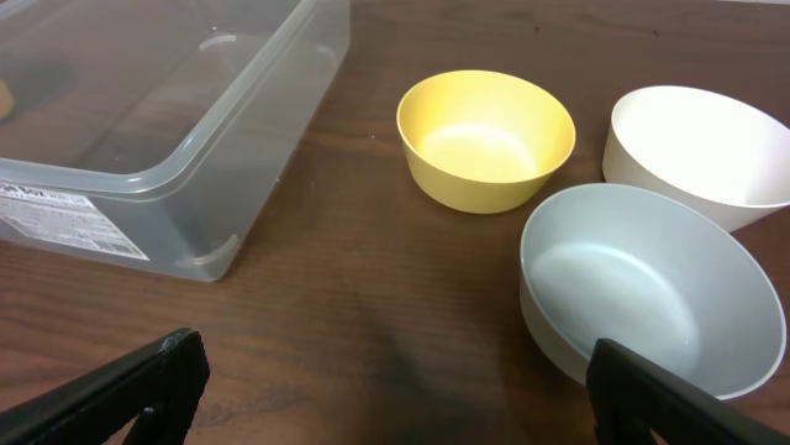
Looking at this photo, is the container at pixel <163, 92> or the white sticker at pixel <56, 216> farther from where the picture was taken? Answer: Farther: the container
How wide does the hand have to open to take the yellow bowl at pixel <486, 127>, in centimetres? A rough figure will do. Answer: The yellow bowl at pixel <486, 127>: about 12 cm.
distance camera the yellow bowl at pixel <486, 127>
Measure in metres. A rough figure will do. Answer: About 0.33 m.
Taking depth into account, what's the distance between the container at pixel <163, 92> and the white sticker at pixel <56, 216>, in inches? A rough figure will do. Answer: I'd say 8 in.
